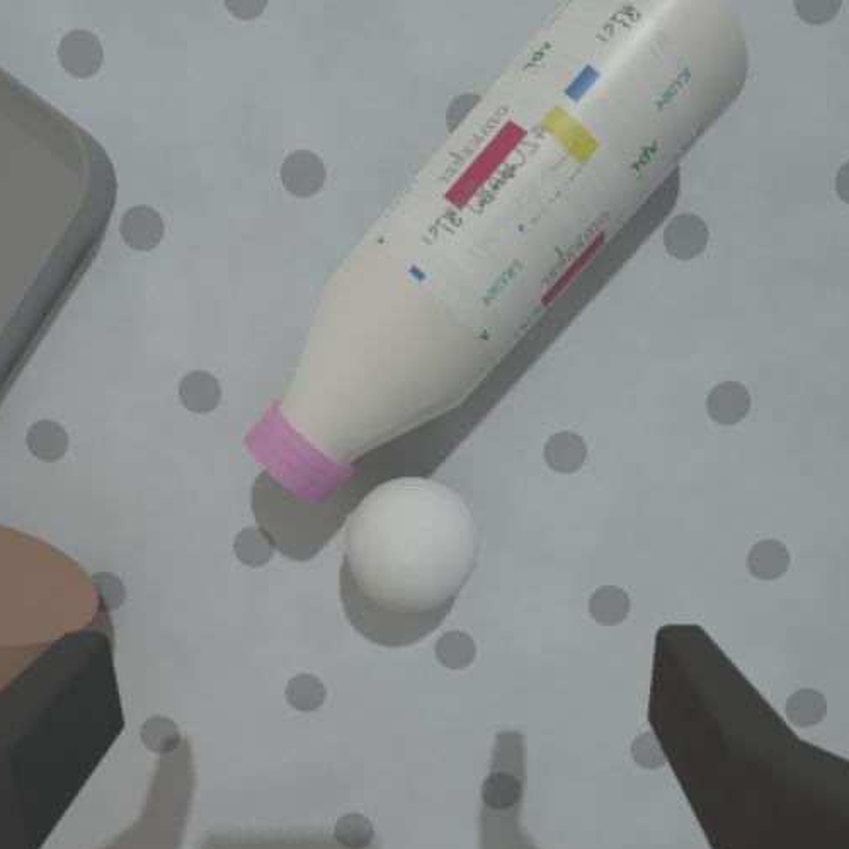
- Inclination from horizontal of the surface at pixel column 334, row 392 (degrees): 22
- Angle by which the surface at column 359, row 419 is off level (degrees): 33
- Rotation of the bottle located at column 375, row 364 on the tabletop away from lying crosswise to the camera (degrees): 48
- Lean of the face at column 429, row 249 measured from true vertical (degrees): 75
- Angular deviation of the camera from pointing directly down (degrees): 4
